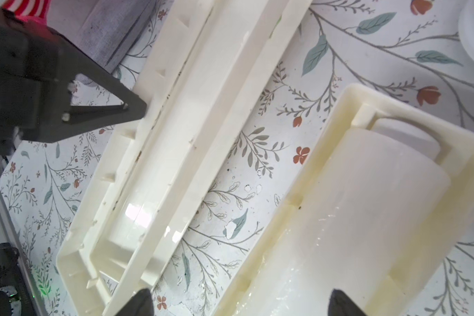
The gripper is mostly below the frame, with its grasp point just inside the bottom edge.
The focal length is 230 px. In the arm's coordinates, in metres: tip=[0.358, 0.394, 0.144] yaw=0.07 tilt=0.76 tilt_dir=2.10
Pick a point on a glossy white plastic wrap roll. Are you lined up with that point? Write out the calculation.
Glossy white plastic wrap roll: at (380, 186)
Going straight down, the gripper lands at: (277, 276)
Offset right in the picture ≈ 0.061 m
Offset up in the picture ≈ 0.050 m
Picture right, in the arm's axes = (cos(yaw), sin(yaw)) = (cos(0.07), sin(0.07)) = (0.998, 0.070)
Picture up, in the arm's axes = (-sin(yaw), cos(yaw)) = (-0.070, 0.998)
Move = offset right × picture right + offset up × picture up = 0.061 × (0.998, 0.070) + 0.050 × (-0.070, 0.998) = (0.057, 0.054) m
Goal = tip + move = (0.358, 0.394) + (0.057, 0.054) = (0.415, 0.448) m
Distance to move = √(0.057² + 0.054²) = 0.079 m
Lined up (within 0.02 m)? 0.079 ≥ 0.02, so no
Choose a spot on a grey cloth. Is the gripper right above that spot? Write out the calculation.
Grey cloth: at (115, 23)
Going straight down, the gripper lands at: (277, 276)
Offset right in the picture ≈ -0.206 m
Offset up in the picture ≈ 0.262 m
Picture right, in the arm's axes = (cos(yaw), sin(yaw)) = (cos(0.07), sin(0.07)) = (0.998, 0.070)
Picture up, in the arm's axes = (-sin(yaw), cos(yaw)) = (-0.070, 0.998)
Move = offset right × picture right + offset up × picture up = -0.206 × (0.998, 0.070) + 0.262 × (-0.070, 0.998) = (-0.224, 0.247) m
Goal = tip + move = (0.358, 0.394) + (-0.224, 0.247) = (0.134, 0.641) m
Distance to move = √((-0.224)² + 0.247²) = 0.333 m
Lined up (within 0.02 m)? 0.333 ≥ 0.02, so no
